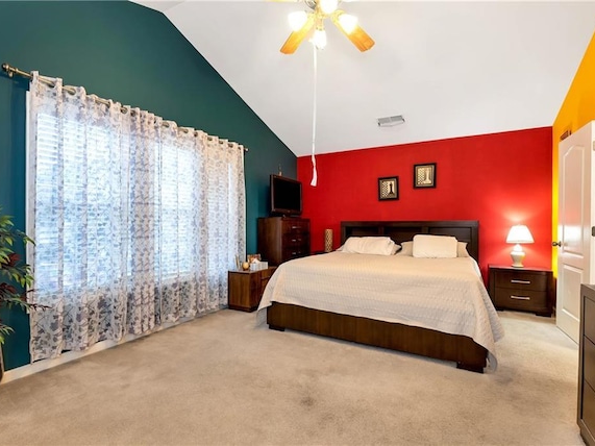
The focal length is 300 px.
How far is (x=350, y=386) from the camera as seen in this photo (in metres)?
2.06

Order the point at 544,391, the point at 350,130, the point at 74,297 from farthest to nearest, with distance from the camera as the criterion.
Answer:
the point at 350,130 > the point at 74,297 > the point at 544,391

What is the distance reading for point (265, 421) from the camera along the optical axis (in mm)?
1709

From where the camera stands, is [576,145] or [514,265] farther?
[514,265]

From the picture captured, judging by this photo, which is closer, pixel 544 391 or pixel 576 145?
pixel 544 391

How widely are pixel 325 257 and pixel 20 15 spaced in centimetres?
339

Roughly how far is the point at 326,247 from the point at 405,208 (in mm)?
1469

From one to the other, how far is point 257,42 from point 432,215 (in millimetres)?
3414

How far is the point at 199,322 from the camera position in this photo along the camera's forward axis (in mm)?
3484

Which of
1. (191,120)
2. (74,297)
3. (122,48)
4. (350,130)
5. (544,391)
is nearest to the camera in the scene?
(544,391)

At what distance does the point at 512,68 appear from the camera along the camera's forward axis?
3189 millimetres

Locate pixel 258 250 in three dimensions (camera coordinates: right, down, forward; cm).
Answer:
(-60, 43, 472)

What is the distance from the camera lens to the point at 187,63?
3648 millimetres

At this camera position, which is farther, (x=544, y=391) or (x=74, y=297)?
(x=74, y=297)

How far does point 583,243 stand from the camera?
265 centimetres

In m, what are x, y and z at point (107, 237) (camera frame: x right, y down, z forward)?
(-1.68, 0.13, 2.73)

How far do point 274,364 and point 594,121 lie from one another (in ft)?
11.3

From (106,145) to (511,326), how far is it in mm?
4463

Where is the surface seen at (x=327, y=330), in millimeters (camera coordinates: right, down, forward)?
(299, 1056, 2913)

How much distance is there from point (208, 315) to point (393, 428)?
269 centimetres

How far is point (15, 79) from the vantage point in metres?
2.28

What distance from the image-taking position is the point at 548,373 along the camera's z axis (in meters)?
2.17

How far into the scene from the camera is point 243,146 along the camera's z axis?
4.37 meters
